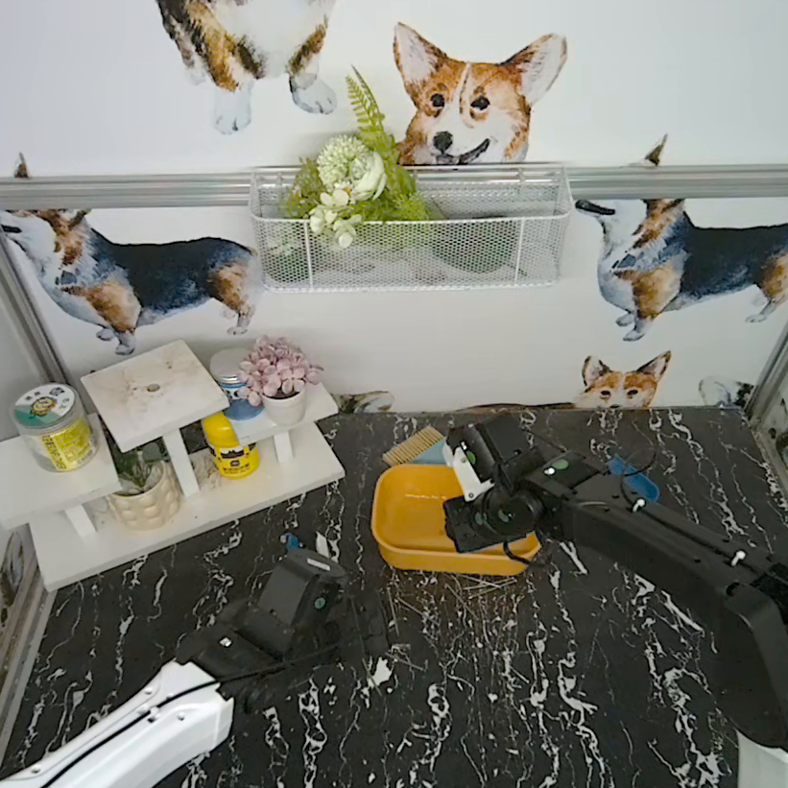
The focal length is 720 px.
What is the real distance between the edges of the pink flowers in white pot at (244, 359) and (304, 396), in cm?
9.4
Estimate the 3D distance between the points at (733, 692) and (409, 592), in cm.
53.5
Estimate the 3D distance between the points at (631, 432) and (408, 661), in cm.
57.6
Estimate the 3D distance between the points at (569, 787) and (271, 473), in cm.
62.9
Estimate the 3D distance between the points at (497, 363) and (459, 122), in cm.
41.2
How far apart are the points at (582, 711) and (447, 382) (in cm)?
58.3
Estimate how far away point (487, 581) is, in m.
1.025
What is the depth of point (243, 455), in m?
1.094
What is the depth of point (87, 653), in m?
0.962
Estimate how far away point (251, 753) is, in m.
0.878
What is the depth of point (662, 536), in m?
0.586
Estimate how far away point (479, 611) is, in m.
0.994
